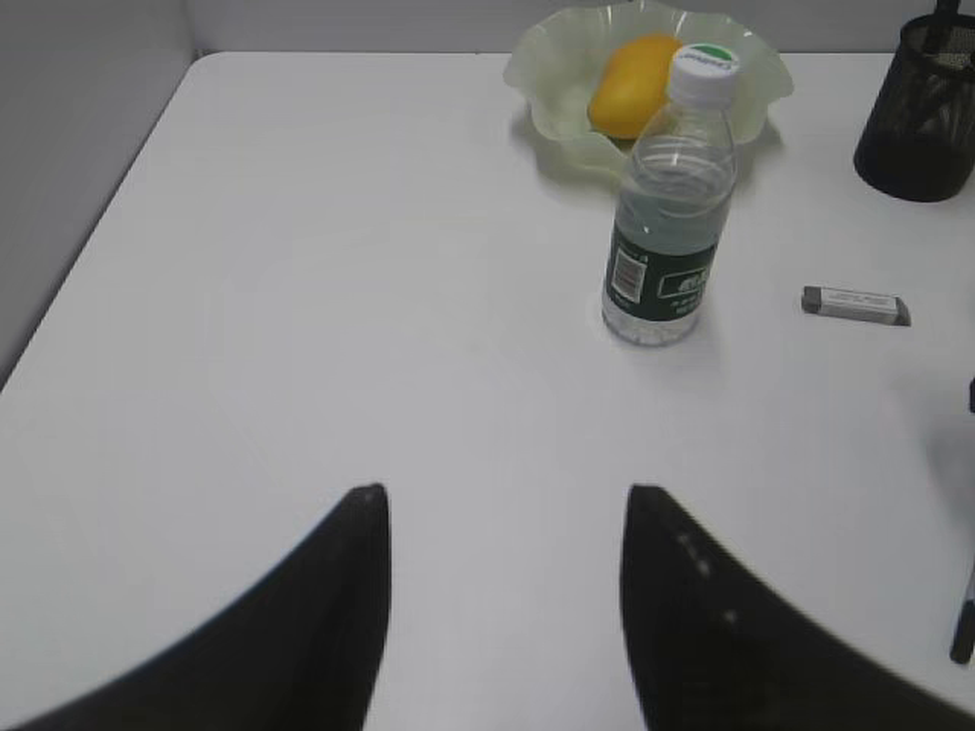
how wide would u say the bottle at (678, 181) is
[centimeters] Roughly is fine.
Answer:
6 cm
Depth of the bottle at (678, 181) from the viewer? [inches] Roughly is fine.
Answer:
15 in
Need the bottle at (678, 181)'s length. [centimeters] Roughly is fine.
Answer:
17 cm
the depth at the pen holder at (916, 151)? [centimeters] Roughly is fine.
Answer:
51 cm
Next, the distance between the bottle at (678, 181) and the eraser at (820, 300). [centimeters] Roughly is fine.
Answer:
15 cm
